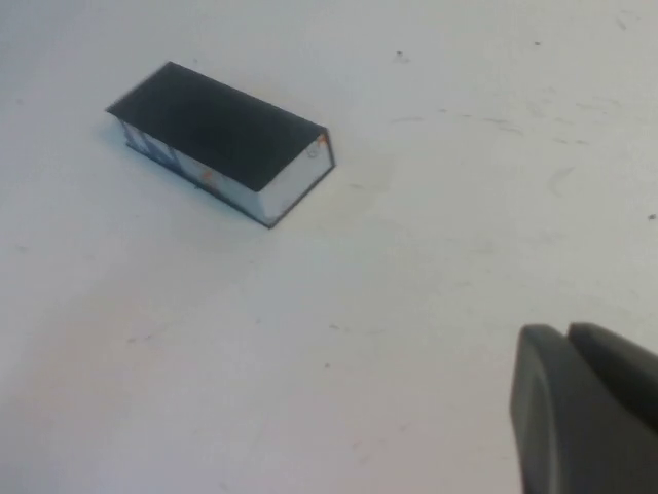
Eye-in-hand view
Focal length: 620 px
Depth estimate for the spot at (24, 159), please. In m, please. 0.538 metres
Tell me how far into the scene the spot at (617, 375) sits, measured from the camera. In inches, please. 3.8 inches
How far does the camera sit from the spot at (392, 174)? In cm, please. 43.0 centimetres
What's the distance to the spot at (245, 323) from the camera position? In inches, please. 15.0 inches
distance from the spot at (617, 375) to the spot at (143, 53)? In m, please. 0.595 metres
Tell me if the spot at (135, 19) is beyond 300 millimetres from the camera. yes
